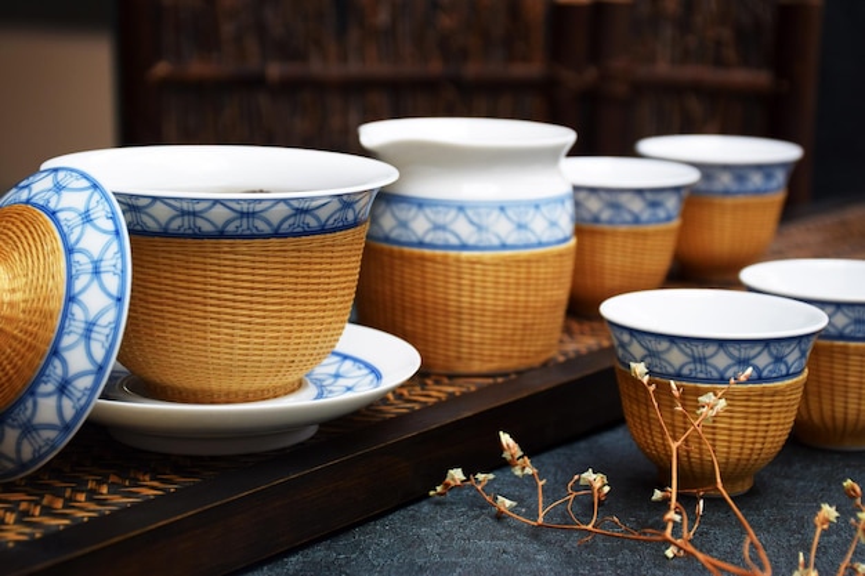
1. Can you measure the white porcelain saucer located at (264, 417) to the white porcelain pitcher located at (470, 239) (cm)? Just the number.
13
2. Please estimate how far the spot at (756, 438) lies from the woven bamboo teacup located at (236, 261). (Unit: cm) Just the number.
16
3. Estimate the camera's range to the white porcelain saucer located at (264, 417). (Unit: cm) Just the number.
52
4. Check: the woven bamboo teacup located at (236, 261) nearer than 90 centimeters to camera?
yes
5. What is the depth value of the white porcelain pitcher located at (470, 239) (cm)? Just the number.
62
